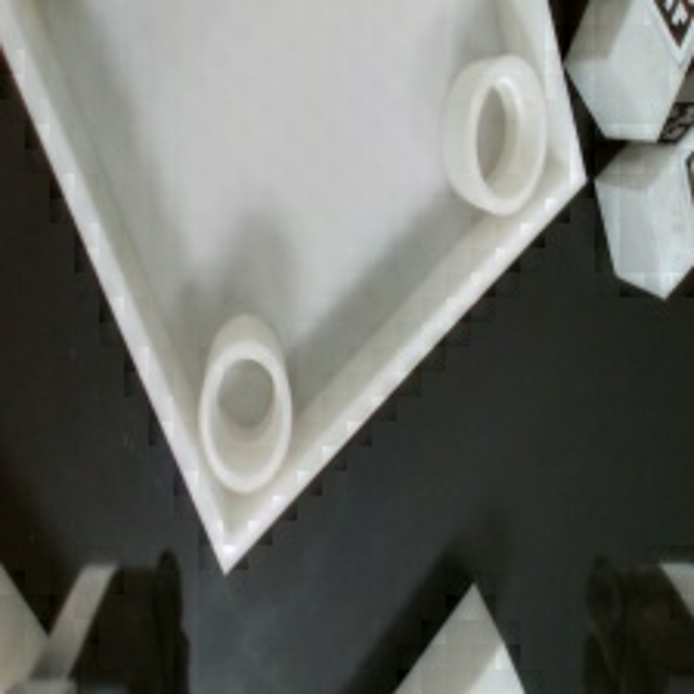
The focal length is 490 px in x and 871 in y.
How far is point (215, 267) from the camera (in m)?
0.195
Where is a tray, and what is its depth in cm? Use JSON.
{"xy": [342, 187], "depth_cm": 20.0}
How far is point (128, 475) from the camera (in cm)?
19.9
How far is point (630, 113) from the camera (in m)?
0.198
